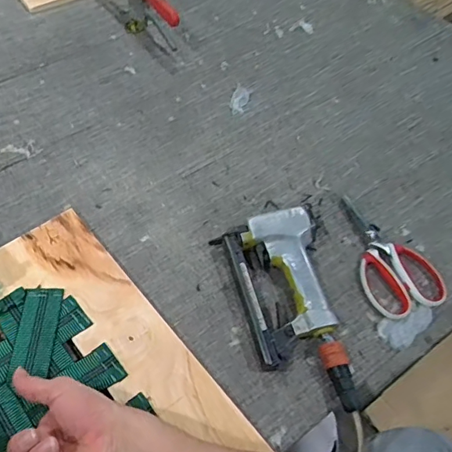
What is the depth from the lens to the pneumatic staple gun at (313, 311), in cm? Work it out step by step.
Edge pixels: (296, 206), (350, 413)
True span across the view: about 26.0 cm
Span in pixels = sqrt((350 - 296)^2 + (413 - 206)^2) = 214 px
Focal length: about 460 px
Depth = focal length * true span / span in pixels = 460 * 26.0 / 214 = 55.9 cm
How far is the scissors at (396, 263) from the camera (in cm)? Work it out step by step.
Edge pixels: (338, 204), (446, 285)
True span across the view: about 18.3 cm
Span in pixels = sqrt((446 - 338)^2 + (285 - 204)^2) = 135 px
Depth = focal length * true span / span in pixels = 460 * 18.3 / 135 = 62.4 cm
